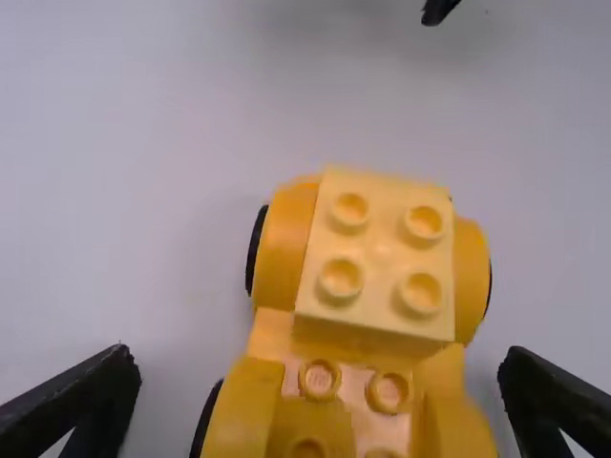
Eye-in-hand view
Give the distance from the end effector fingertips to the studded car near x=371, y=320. around 3.7 centimetres
